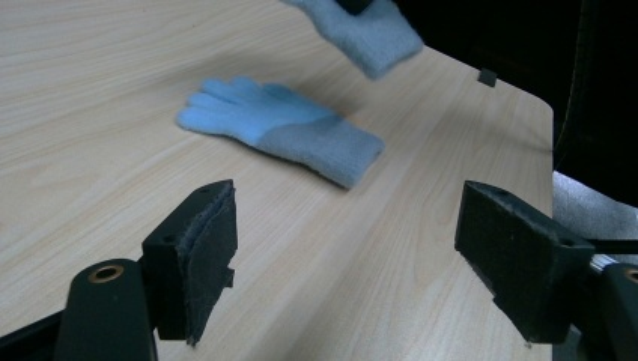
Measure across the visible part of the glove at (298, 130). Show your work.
Actual size ≈ 13.3 cm
Endpoints: (195, 93), (375, 158)
Size in the image = sqrt((375 - 195)^2 + (158 - 93)^2) = 191 px
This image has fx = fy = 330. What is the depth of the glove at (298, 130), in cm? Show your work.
Distance = focal length * actual size / size in the image = 330 * 13.3 / 191 = 23.0 cm
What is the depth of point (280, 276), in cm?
15.2
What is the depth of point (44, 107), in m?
0.19
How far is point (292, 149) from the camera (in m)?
0.20
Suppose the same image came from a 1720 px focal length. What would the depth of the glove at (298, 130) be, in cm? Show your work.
Distance = focal length * actual size / size in the image = 1720 * 13.3 / 191 = 119.8 cm
